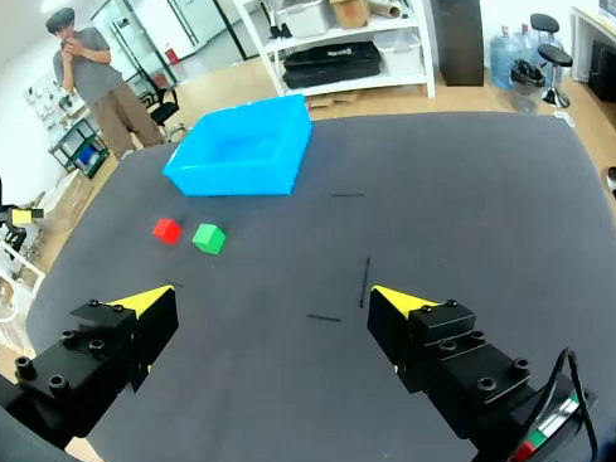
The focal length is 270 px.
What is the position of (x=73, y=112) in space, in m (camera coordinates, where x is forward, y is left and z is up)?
(2.190, 3.022, 1.449)

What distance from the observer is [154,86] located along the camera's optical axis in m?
1.88

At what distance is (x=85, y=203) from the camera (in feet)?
7.28

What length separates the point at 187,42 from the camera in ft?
9.49

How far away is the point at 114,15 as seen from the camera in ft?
6.77

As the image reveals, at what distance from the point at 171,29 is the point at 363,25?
10.625 ft

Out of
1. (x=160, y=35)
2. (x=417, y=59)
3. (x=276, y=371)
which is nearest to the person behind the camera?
(x=276, y=371)

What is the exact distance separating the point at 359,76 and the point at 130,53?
3077 mm

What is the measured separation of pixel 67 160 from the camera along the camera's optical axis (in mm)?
2438

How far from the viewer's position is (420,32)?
116.8cm

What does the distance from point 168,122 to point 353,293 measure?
320.6cm

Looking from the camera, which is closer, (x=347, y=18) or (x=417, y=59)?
(x=347, y=18)

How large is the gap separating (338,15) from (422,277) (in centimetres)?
156.0

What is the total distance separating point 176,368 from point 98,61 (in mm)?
1757

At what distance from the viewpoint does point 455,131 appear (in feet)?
1.15

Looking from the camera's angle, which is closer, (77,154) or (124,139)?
(124,139)

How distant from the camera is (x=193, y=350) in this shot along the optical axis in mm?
283

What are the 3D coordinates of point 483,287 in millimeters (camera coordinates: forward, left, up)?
(227, -180, -63)

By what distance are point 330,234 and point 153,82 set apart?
8.307 ft

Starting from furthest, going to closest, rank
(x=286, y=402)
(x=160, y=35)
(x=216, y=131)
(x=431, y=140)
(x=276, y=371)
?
(x=160, y=35), (x=216, y=131), (x=431, y=140), (x=276, y=371), (x=286, y=402)

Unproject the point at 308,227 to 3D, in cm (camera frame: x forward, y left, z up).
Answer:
(34.1, 0.0, 0.5)

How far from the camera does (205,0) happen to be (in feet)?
7.75

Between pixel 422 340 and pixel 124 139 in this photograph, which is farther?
pixel 124 139
